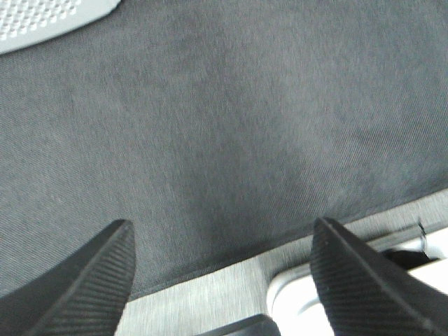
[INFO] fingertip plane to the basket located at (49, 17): 26.6 centimeters
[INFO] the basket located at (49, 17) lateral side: Left
